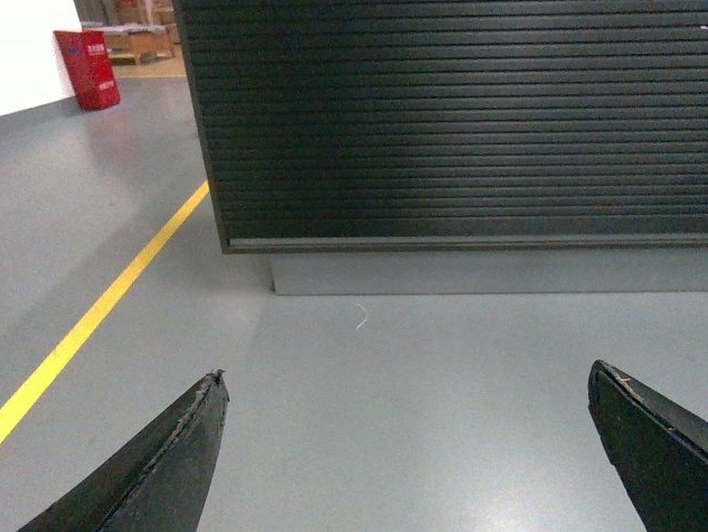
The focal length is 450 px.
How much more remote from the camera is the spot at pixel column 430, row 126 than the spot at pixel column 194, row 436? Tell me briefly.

Close to 30.8 inches.

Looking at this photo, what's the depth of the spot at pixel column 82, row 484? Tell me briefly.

Estimated at 2.7 inches.

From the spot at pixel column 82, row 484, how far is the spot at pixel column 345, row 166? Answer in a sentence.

I'd say 34.5 inches.

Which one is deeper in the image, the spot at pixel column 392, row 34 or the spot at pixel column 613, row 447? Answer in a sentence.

The spot at pixel column 392, row 34, it's more distant.

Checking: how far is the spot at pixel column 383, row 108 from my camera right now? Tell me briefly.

33.6 inches, roughly.

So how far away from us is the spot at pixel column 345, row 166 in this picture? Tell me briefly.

Somewhere near 35.9 inches.

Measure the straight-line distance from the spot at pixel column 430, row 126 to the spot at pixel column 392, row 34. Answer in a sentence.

I'd say 6.9 inches.

